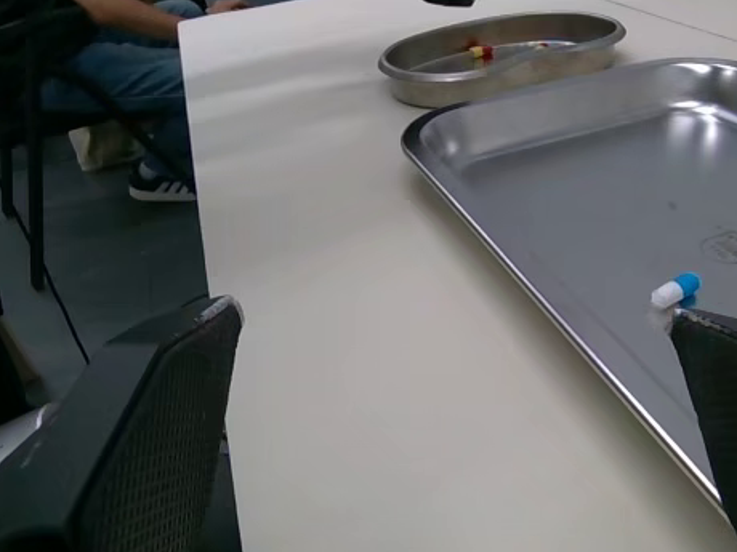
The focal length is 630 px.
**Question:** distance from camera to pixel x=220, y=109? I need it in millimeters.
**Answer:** 472

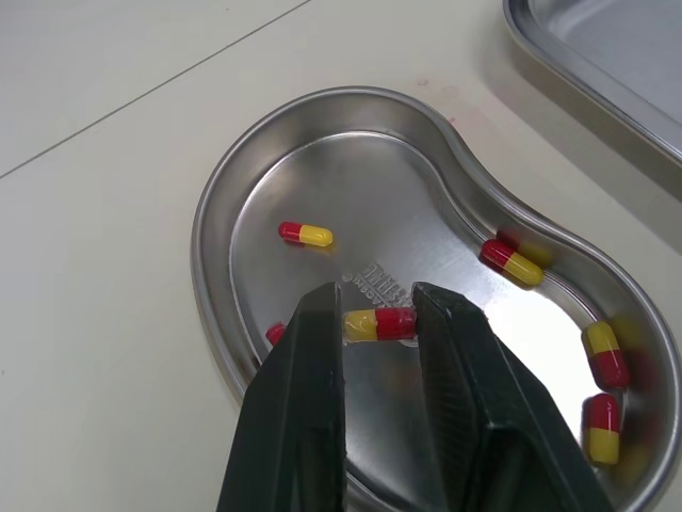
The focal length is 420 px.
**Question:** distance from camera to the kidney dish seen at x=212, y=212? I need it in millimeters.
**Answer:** 170

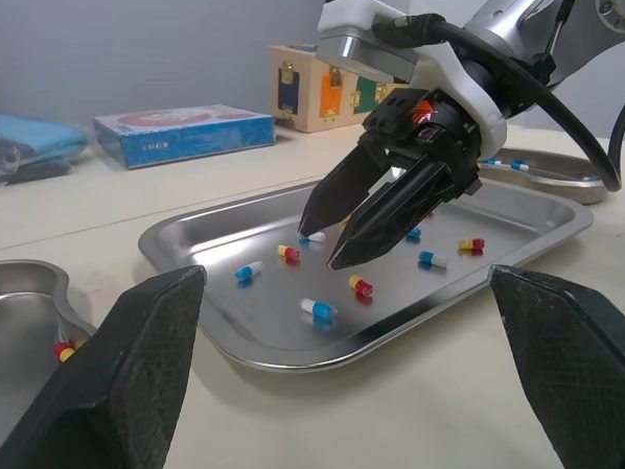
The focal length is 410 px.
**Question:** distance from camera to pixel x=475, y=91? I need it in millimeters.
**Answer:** 188

